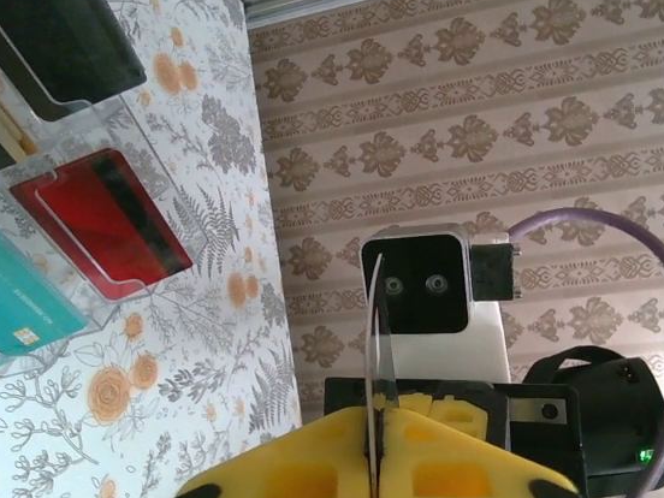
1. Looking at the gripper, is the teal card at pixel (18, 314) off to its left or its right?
left
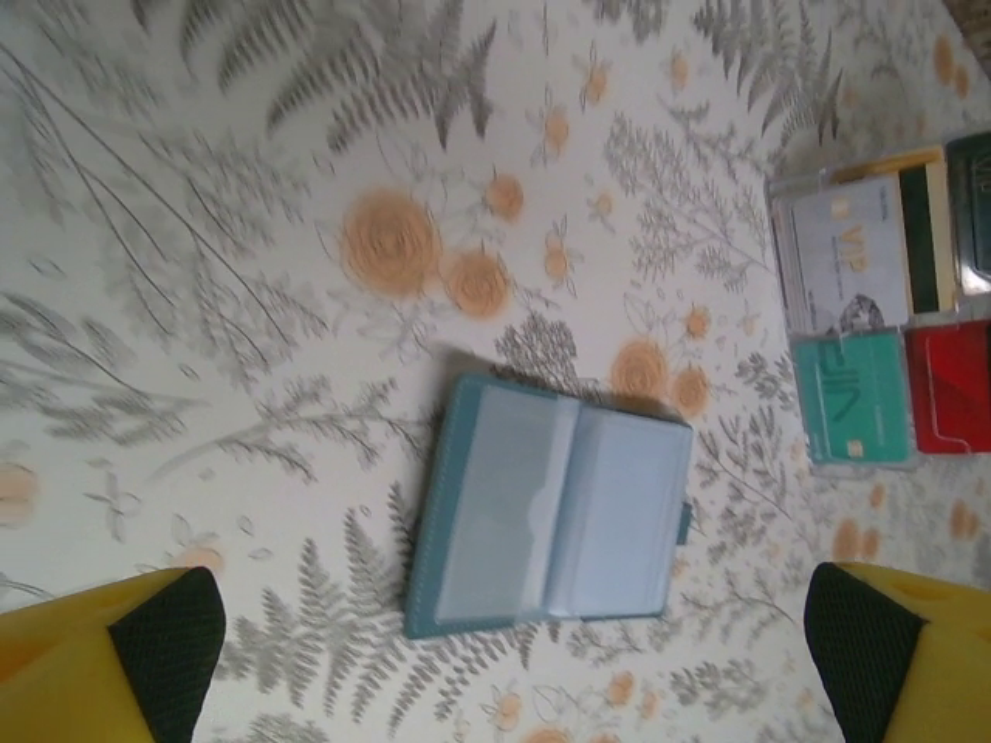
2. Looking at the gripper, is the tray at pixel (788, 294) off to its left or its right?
right
